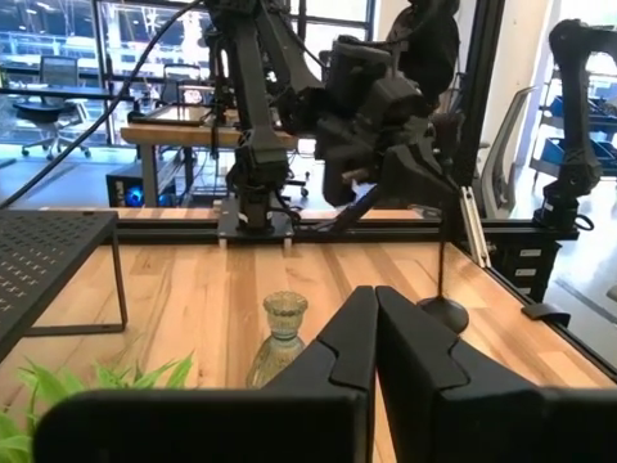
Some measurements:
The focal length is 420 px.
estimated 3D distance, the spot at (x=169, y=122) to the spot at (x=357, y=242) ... 1496 mm
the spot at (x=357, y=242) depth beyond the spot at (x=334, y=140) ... 310 mm
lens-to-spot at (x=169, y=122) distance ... 1974 mm
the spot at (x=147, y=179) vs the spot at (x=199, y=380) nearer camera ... the spot at (x=199, y=380)
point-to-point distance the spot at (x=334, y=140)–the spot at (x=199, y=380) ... 289 mm
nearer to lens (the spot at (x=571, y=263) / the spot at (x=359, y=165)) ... the spot at (x=359, y=165)
